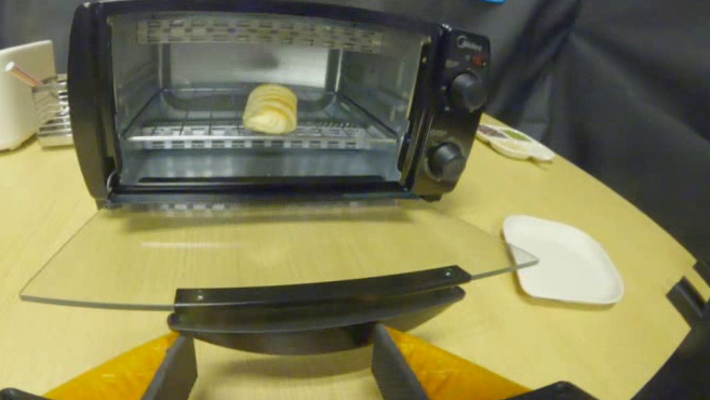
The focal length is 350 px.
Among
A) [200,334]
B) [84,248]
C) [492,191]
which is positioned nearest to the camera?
[200,334]

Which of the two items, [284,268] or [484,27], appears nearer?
[284,268]

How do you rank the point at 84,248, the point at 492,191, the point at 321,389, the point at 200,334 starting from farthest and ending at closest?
the point at 492,191
the point at 84,248
the point at 321,389
the point at 200,334

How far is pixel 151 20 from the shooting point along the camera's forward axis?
183 mm

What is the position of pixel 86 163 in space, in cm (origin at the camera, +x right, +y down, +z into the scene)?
(-20.3, -3.2, 21.3)

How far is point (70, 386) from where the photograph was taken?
2.71 inches

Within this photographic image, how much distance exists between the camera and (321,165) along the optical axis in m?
0.34

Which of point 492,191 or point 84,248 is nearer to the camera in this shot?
point 84,248

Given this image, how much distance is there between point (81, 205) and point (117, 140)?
10.8 centimetres

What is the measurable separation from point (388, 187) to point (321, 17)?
183 mm

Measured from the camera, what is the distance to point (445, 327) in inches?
8.90

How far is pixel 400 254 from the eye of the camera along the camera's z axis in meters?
0.29

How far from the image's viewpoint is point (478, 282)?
270 millimetres

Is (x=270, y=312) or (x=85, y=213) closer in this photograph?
(x=270, y=312)

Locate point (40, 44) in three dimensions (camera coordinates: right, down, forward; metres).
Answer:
(-0.470, -0.286, 0.331)

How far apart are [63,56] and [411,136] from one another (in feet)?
2.58

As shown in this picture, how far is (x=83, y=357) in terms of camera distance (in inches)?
5.55

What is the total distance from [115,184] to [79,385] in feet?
0.71

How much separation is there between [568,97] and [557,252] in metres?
0.84

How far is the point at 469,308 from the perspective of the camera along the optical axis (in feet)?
0.80

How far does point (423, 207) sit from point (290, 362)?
9.22 inches

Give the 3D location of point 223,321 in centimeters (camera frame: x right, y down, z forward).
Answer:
(-5.2, 5.7, 12.9)

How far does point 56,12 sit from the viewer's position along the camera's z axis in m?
0.46
